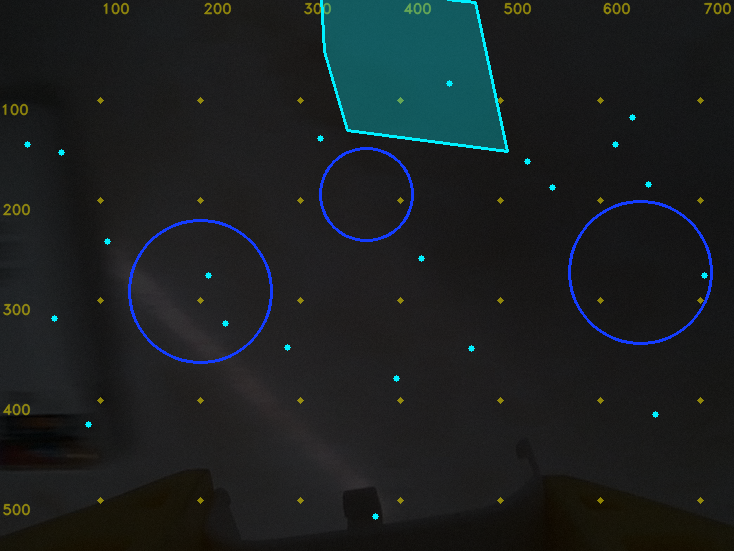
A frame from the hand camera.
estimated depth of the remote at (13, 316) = 7.1 inches
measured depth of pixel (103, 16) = 7.1 inches
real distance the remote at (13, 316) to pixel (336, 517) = 5.1 inches
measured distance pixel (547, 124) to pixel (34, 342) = 7.0 inches
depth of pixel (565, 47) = 6.5 inches
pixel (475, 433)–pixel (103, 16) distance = 7.2 inches
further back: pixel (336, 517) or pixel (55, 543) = pixel (336, 517)
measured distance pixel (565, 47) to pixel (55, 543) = 6.7 inches
